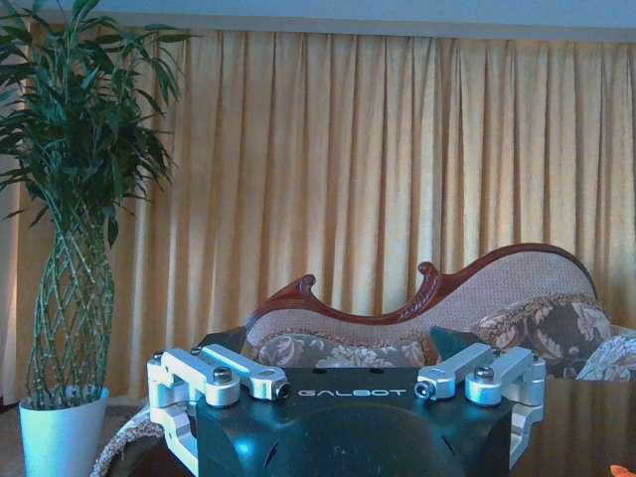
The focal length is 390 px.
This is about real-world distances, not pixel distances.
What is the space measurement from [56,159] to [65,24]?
125.1 cm

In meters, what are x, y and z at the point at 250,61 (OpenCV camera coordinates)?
(-0.425, -1.124, 2.404)

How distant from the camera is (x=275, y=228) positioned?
2387 millimetres

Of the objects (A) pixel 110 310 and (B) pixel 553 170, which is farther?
(B) pixel 553 170

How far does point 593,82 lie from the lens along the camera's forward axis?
2426 millimetres

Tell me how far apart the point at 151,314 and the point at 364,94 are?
186.1 cm

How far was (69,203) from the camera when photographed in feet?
5.46

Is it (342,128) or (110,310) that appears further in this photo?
(342,128)

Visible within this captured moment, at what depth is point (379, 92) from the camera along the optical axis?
2407mm

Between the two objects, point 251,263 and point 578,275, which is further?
point 251,263

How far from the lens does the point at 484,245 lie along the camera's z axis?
2.40m

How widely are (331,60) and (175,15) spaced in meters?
0.93

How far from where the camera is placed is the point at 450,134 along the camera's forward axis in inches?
95.45

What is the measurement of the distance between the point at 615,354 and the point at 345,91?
1.90m

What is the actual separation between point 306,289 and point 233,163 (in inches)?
39.58

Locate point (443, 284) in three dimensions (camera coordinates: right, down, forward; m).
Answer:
(0.593, 0.198, 1.871)

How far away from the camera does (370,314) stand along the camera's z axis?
7.784 feet

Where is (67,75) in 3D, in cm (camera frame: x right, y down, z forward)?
(-106.4, -70.9, 163.4)

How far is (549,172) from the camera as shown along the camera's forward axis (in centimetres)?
241.4

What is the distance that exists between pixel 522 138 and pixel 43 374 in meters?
2.82

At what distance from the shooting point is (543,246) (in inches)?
72.96
